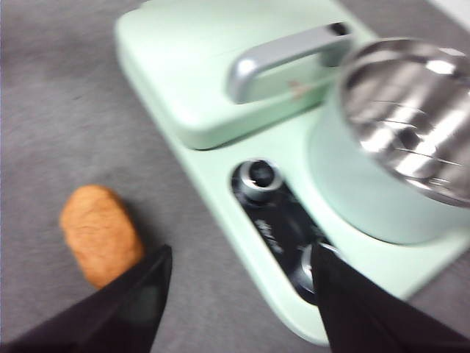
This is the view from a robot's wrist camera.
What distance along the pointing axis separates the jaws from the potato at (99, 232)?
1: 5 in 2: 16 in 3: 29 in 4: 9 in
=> 1
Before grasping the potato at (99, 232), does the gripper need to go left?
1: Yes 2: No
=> 1
